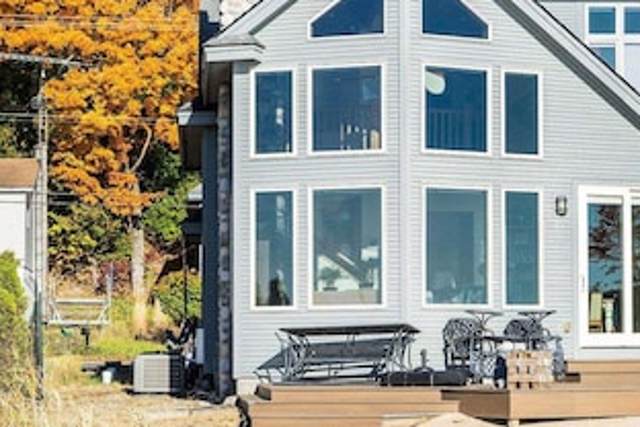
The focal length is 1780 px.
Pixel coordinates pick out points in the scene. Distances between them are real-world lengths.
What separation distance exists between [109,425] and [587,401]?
15.7 feet

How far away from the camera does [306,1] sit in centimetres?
2126

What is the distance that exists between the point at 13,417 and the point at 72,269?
30750 millimetres

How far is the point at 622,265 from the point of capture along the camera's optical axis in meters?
21.6

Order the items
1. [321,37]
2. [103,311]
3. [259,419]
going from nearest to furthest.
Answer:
[259,419]
[321,37]
[103,311]

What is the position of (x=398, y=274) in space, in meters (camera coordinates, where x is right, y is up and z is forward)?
(0.91, -0.70, 20.54)

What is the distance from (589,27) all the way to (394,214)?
208 inches

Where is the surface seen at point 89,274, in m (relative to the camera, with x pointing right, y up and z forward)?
(-6.02, -1.58, 46.81)

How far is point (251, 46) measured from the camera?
21.1 metres

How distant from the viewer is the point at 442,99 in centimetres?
2115

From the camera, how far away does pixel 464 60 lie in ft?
69.5

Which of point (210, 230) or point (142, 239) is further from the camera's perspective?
point (142, 239)

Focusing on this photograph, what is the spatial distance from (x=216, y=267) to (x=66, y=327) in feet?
49.9

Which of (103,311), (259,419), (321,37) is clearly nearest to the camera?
(259,419)

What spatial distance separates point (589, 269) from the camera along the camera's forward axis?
2146 cm

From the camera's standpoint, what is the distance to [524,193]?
21.3 meters

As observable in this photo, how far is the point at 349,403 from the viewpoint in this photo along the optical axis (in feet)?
59.4

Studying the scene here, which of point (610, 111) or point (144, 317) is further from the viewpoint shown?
point (144, 317)

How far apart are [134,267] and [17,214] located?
3.31m

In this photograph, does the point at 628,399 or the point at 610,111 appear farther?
the point at 610,111

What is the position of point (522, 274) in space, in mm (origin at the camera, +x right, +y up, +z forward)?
(2409, -722, 21123)

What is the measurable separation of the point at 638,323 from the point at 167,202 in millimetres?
25734

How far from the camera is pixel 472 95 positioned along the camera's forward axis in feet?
69.7
